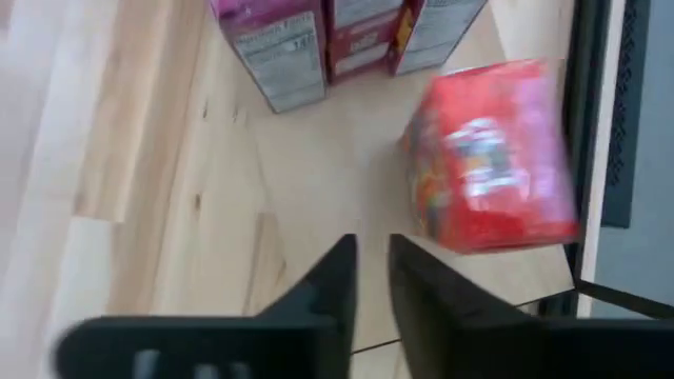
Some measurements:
- Straight-line from the fingertips, is the pink box at pixel (272, 27) further than 6 centimeters away? Reply YES or NO.
- YES
- If the gripper travels 20 centimeters the way it's pointing, do its fingertips stop short of the point level with the Raisin Bran box at pixel (363, 20)? Reply YES or NO.
- NO
